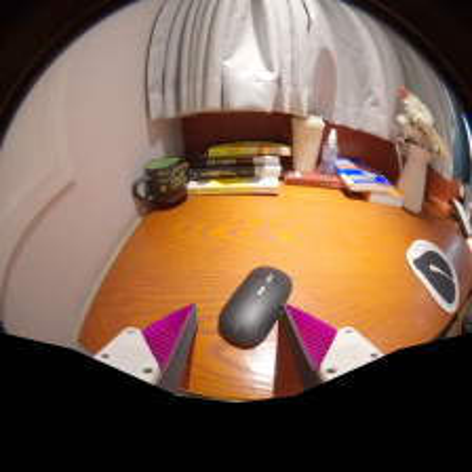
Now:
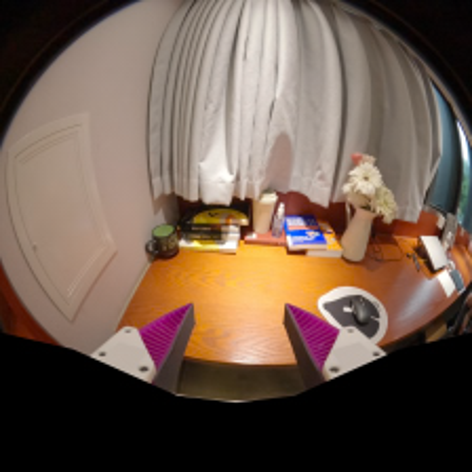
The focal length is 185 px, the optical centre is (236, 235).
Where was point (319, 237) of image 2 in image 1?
[378, 178]
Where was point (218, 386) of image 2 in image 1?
hidden
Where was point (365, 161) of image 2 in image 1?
[411, 96]
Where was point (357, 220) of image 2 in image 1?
[414, 160]
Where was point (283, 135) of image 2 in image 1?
[326, 51]
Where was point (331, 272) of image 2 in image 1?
[401, 223]
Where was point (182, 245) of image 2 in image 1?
[192, 187]
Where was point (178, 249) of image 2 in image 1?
[185, 194]
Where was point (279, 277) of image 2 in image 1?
[350, 225]
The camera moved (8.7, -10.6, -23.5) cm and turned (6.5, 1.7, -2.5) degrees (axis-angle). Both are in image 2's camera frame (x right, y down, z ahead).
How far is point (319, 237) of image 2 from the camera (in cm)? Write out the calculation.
Same point in image 1: (378, 178)
Lens distortion: too large to triangulate
Depth ≈ 64.4 cm
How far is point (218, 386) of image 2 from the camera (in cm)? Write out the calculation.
Same point in image 1: hidden, so can't triangulate
Depth ≈ 83.5 cm
